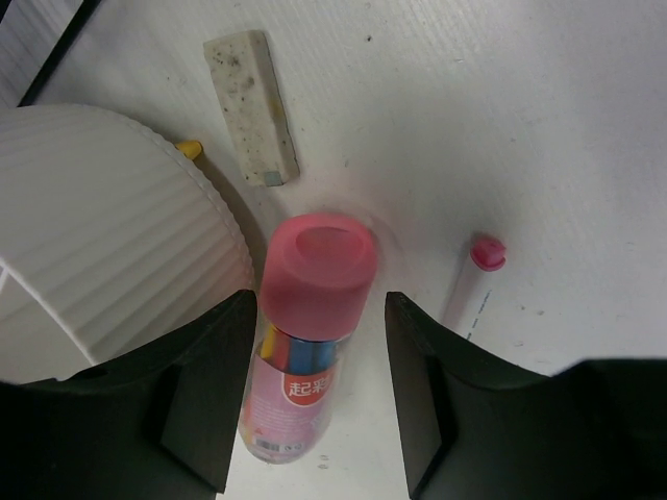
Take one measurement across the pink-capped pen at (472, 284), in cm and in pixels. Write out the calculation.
True size ≈ 1.5 cm
Opposite edges: (458, 279), (492, 293)
Size in the image = √((492 − 458)² + (293 − 279)²) = 37 px
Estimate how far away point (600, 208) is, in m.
0.13
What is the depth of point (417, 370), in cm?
9.5
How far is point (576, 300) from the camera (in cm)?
15.0
